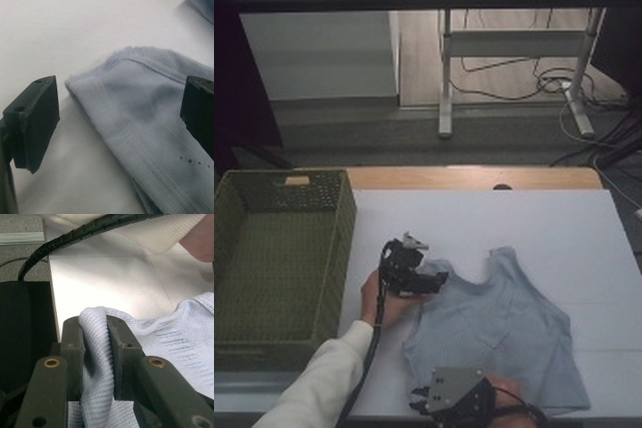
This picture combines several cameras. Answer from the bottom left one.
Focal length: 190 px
(1) Compute the depth of the hem at (95, 348) in camera coordinates. (in m) Answer in JSON.
Solution: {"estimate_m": 0.091}
(2) Can you tell how far the spot at pixel (111, 338) is from the camera? (in m) Answer in JSON.
Solution: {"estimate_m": 0.092}
(3) Distance of the spot at pixel (51, 380) from the lens? (in m) Answer in JSON.
Solution: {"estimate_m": 0.060}
(4) From where this photo was taken, how far away is the spot at pixel (9, 378)? (in m) Answer in JSON.
Solution: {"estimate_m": 0.193}
(5) Estimate the real-world distance between the spot at pixel (9, 378) and the hem at (95, 348). (in m) Answer in JSON.
Solution: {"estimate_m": 0.150}
(6) is the camera less than 0.1 m away from the spot at pixel (104, 241)
Answer in JSON.
Solution: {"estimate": false}
